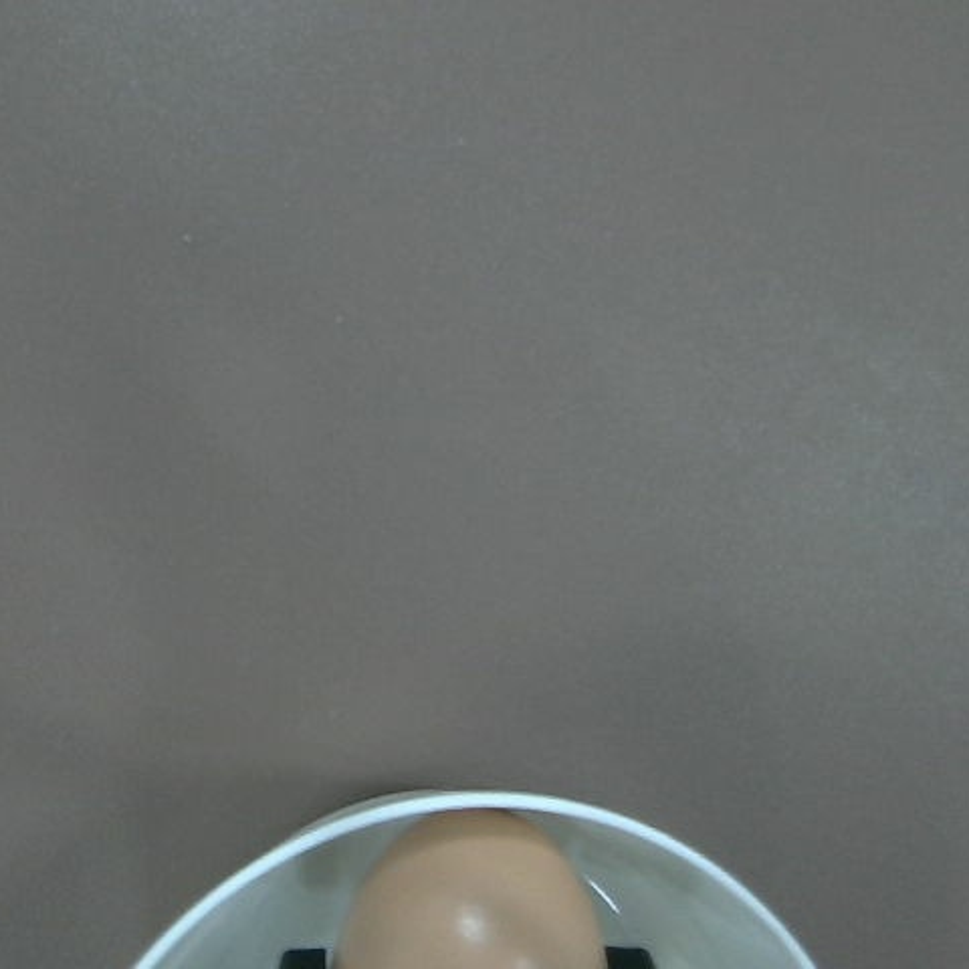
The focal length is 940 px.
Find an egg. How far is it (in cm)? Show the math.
Position in the image: (471, 893)
Edges: (360, 889), (586, 889)
Size in pixels = 586 - 360 = 226 px
Physical size ≈ 3.5 cm
Depth = focal length * physical size / size in pixels = 940 * 3.5 / 226 = 14.6 cm
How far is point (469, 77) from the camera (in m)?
0.183
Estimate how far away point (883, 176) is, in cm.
19.1
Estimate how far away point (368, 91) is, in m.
0.181
